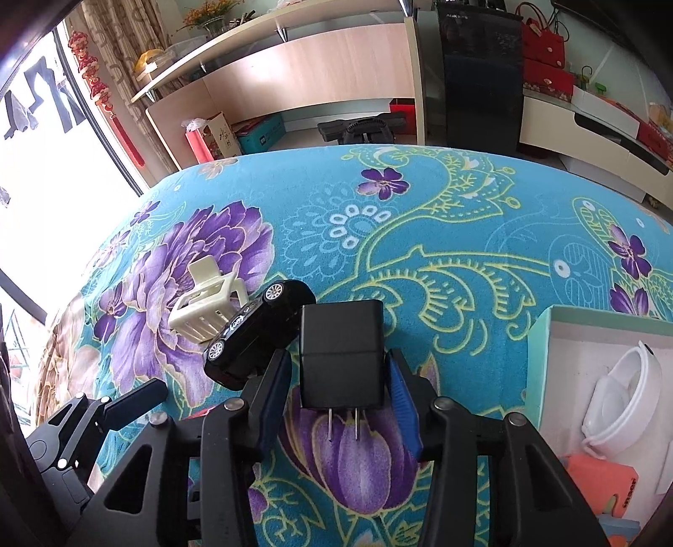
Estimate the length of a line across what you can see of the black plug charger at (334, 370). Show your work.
Physical size: about 3.7 cm
Edges: (300, 371), (384, 369)
Size in the image = sqrt((384 - 300)^2 + (371 - 369)^2) = 84 px
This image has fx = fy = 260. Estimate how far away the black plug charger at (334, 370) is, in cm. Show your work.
Distance from the camera = focal length * physical size / size in the image = 260 * 3.7 / 84 = 11.5 cm
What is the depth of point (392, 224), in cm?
17.5
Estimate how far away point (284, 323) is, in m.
0.135
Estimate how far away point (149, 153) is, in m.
0.976
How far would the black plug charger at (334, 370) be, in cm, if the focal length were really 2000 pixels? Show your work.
Distance from the camera = focal length * physical size / size in the image = 2000 * 3.7 / 84 = 88.1 cm
